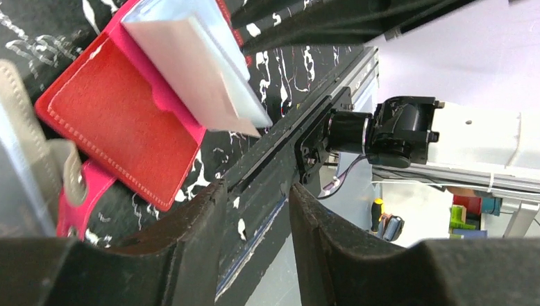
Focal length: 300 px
Judging from the image, how far is the beige snap-tab holder seen at 7,141 from the card holder seen at 121,121?
Options: 101 millimetres | 196 millimetres | 27 millimetres | 53 millimetres
53 millimetres
Depth check: which is nearer the camera, the card holder seen at 121,121 or the beige snap-tab holder seen at 7,141?
Options: the beige snap-tab holder | the card holder
the beige snap-tab holder
Estimate the distance between the camera and the spot at 160,117.
Options: 195 millimetres | 60 millimetres | 108 millimetres | 351 millimetres
195 millimetres
Depth estimate for the spot at 92,257, please.
Options: 75 millimetres | 37 millimetres
37 millimetres
what is distance of the spot at 369,155 to the camera
Options: 412 millimetres | 797 millimetres
412 millimetres
Estimate the camera's range to the spot at 531,210.
Options: 1180 millimetres | 350 millimetres | 2165 millimetres | 643 millimetres
643 millimetres
